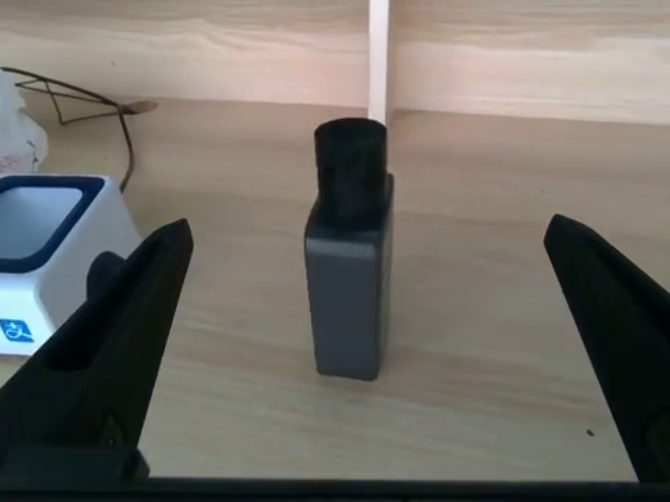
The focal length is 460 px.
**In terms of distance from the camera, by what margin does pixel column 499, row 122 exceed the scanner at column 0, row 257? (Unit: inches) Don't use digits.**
nine inches

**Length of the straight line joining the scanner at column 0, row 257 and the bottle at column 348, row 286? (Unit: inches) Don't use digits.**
eight inches

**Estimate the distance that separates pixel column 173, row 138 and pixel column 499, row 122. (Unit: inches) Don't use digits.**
fourteen inches

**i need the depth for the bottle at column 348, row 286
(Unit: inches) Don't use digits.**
eight inches

